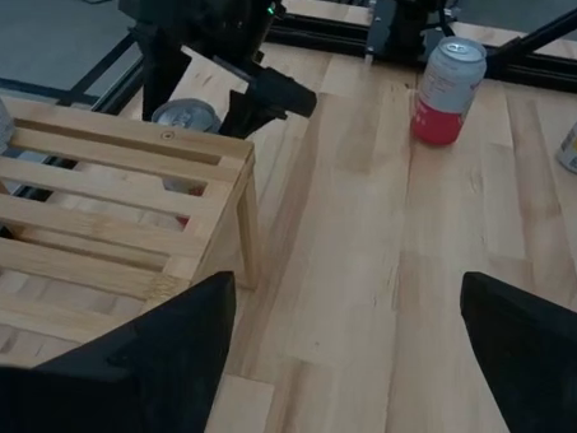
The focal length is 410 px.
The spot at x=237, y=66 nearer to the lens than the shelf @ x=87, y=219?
No.

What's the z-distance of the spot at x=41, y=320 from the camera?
From where the picture was taken, the spot at x=41, y=320 is about 195 millimetres away.

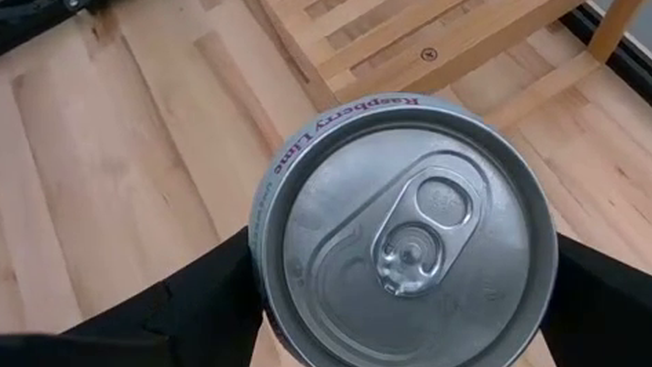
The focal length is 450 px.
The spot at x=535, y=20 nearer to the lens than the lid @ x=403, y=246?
No.

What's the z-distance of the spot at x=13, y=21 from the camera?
From where the picture was taken, the spot at x=13, y=21 is about 525 millimetres away.

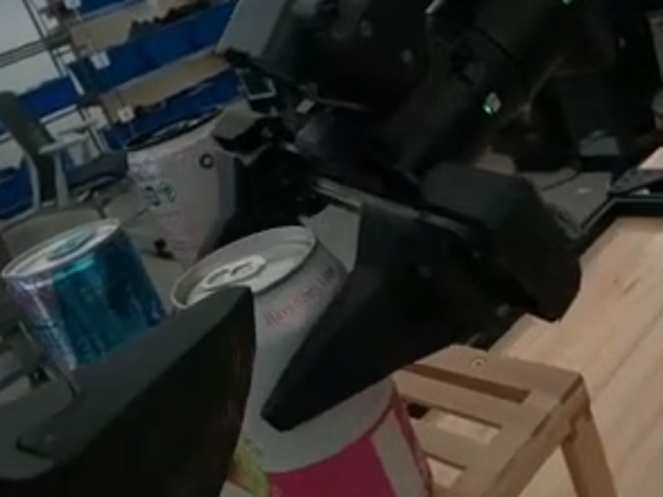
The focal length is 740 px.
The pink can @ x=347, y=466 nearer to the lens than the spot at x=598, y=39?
Yes.

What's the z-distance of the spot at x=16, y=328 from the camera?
From where the picture was taken, the spot at x=16, y=328 is about 2657 millimetres away.

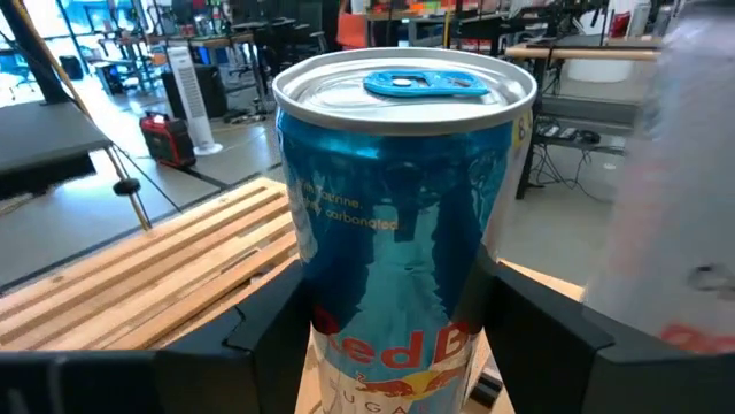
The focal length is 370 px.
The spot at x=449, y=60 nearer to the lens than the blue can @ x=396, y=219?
No.

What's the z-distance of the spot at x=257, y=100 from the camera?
From where the picture was taken, the spot at x=257, y=100 is about 4422 millimetres away.

